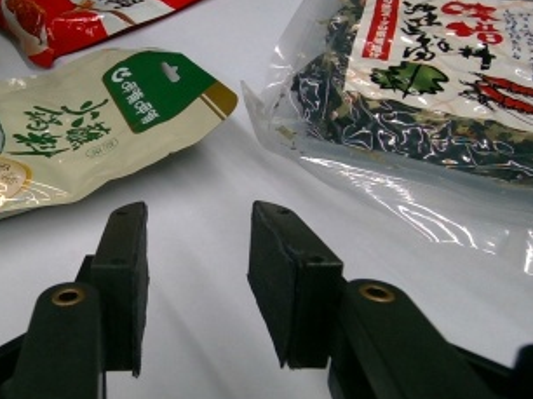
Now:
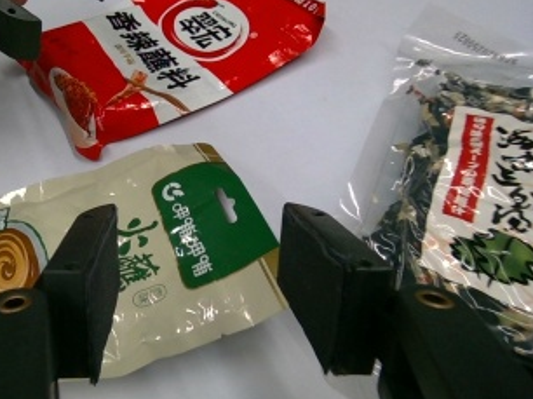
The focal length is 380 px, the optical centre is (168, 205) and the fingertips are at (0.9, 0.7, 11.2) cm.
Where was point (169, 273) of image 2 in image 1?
[120, 129]
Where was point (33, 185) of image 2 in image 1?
out of view
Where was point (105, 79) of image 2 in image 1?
[55, 3]
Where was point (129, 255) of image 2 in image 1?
[82, 126]
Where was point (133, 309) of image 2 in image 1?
[86, 159]
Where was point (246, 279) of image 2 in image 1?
[188, 112]
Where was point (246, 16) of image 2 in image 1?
out of view
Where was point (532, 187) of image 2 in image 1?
[433, 32]
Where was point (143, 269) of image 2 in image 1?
[96, 132]
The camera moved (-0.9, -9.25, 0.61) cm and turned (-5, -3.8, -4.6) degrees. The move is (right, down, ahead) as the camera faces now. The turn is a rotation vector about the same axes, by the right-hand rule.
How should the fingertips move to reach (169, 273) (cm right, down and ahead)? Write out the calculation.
Same point in image 1: (120, 129)
Lens distortion: small
Corrected for the turn = (120, 129) rotated by (5, 3.8, 4.6) degrees = (152, 92)
Disparity in y = 92 - 273 = -181 px
Pixels from centre = 92 - 205 = -113 px
Depth = (focal length × move down - pixels from centre × move ahead) / disparity = (380 × (-9.25) - (-113) × 0.61) / (-181) = (-3515 - (-68.93)) / (-181) = -3446.07 / (-181) = 19.0 cm
Right of the camera = (x - centre x) × depth / focal length = (169 - 168) × 19.0 / 380 = 0.1 cm
Down from the camera = (y - centre y) × depth / focal length = (273 - 205) × 19.0 / 380 = 3.4 cm
From the fingertips = (right, down, depth) - fingertips = (0.1, 3.4, 19.0) - (0.9, 0.7, 11.2) = (-0.8, 2.7, 7.8) cm
Between the fingers? no
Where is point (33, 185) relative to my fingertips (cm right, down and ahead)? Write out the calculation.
Same point in image 1: out of view, so can't triangulate
Depth by eye ≈ 24.0 cm
Right of the camera = (x - centre x) × depth / focal length = (33 - 168) × 24.0 / 380 = -8.5 cm
Down from the camera = (y - centre y) × depth / focal length = (185 - 205) × 24.0 / 380 = -1.3 cm
From the fingertips = (right, down, depth) - fingertips = (-8.5, -1.3, 24.0) - (0.9, 0.7, 11.2) = (-9.4, -2.0, 12.8) cm
Between the fingers? no
